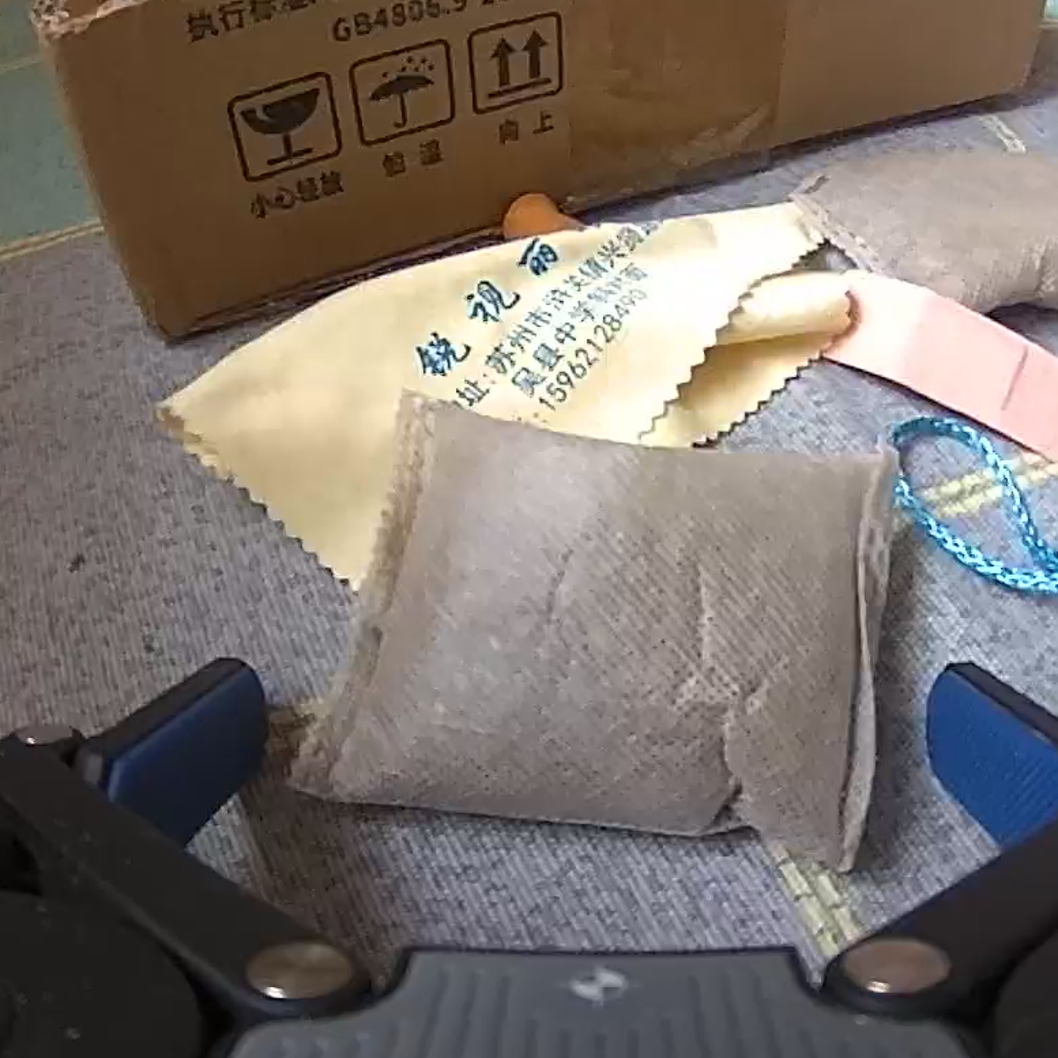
The breadth of the grey fabric pouch at <597, 632> is about 74 millimeters.
Of the grey fabric pouch at <597, 632> and the cardboard box at <294, 121>, the one farther from the camera is the cardboard box.
Taking depth into account, the grey fabric pouch at <597, 632> and the cardboard box at <294, 121> are 112 millimeters apart.
